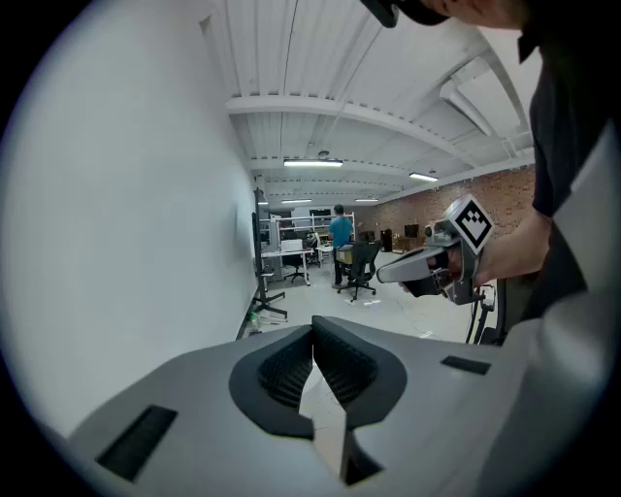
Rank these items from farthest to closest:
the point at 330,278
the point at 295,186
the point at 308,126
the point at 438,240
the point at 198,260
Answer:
the point at 295,186, the point at 330,278, the point at 308,126, the point at 198,260, the point at 438,240

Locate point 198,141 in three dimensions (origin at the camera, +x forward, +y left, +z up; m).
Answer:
(0.766, 0.825, 0.782)

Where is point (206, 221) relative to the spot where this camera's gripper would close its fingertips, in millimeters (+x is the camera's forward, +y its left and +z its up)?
(881, 829, 259)

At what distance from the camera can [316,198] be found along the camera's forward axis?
4.907m

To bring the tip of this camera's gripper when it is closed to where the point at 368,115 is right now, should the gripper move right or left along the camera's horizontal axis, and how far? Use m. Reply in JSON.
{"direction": "right", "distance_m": 0.730}

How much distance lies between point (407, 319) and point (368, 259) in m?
0.969

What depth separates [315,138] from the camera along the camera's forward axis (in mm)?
2291

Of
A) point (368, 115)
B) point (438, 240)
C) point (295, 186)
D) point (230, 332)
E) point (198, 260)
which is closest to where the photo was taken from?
point (438, 240)

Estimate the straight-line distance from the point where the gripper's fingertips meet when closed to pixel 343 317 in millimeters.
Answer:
1849

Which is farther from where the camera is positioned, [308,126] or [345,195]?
[345,195]

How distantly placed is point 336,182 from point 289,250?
293.4 centimetres

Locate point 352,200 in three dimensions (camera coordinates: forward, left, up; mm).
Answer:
(4993, -1470, 1708)

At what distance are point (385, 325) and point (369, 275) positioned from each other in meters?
0.847

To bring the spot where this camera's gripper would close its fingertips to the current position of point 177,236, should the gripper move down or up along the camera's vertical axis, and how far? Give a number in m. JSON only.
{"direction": "up", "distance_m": 0.118}

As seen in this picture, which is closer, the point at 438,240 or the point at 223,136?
the point at 438,240

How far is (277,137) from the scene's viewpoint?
2111 mm

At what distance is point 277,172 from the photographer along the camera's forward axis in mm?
3591

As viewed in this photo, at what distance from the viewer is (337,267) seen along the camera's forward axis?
8.057 ft

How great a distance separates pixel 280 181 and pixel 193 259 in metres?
3.938

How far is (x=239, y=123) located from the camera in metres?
1.596

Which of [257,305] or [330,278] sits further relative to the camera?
[330,278]

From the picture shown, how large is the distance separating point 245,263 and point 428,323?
255.3 centimetres

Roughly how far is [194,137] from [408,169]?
16.331 ft

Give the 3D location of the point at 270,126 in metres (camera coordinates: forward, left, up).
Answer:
(1.818, 0.632, 1.861)

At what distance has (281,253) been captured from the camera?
2774mm

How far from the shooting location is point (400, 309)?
1723mm

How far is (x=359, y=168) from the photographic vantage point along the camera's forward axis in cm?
346.3
